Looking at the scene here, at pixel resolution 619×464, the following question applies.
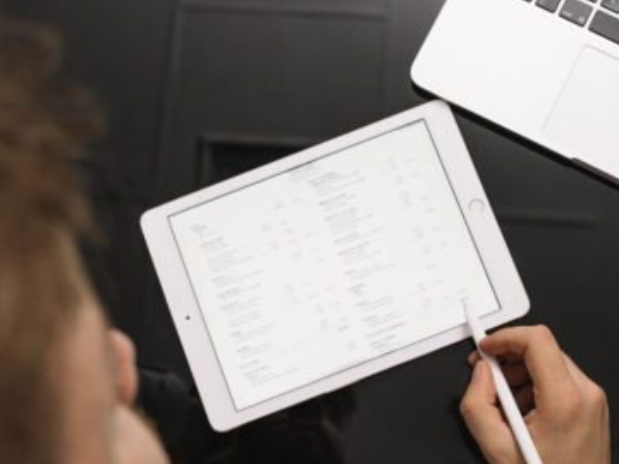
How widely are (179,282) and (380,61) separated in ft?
0.76

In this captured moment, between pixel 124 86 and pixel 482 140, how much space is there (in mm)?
281

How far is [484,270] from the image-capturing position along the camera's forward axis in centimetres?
61

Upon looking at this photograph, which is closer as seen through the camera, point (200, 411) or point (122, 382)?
point (122, 382)

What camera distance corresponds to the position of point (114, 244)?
0.64 metres

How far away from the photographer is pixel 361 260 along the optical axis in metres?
0.61

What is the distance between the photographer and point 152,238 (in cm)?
64

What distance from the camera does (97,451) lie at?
353 millimetres

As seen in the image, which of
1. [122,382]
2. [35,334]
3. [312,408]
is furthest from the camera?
[312,408]

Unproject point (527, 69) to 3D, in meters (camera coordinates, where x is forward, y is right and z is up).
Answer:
(0.63, 0.16, 0.12)

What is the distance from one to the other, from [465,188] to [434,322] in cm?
10

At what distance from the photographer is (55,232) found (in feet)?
1.12

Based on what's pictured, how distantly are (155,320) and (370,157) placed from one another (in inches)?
7.8

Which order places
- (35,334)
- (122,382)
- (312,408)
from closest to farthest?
(35,334) < (122,382) < (312,408)

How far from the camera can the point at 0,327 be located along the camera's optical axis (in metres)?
0.31

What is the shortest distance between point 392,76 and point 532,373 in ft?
0.84

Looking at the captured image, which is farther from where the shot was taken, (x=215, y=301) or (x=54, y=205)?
(x=215, y=301)

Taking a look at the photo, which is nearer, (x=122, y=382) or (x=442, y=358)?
(x=122, y=382)

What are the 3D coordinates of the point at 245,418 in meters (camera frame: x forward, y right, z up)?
(0.60, -0.05, -0.13)

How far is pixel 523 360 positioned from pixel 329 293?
0.15m

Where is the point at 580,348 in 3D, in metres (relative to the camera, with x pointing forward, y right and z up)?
(0.60, 0.20, -0.09)

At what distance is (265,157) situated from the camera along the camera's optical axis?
0.65 metres

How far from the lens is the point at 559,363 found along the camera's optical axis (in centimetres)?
56
